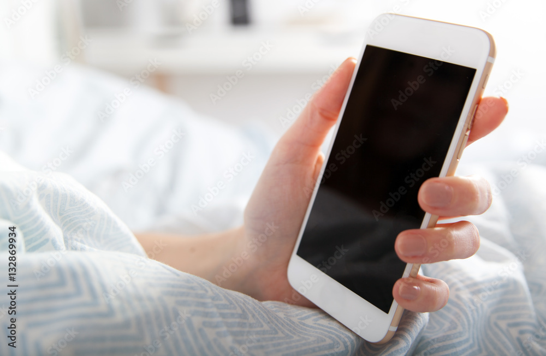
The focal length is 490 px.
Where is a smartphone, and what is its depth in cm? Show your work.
Position in the image: (386, 164)
Opposite edges: (331, 314), (438, 22)
Apparent span = √((438 − 331)² + (314 − 22)²) = 311 px
Actual span ≈ 13.2 cm
Depth = focal length × actual span ÷ apparent span = 490 × 13.2 ÷ 311 = 20.8 cm
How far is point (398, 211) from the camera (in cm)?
20.0
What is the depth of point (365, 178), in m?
0.214
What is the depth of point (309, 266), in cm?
22.8
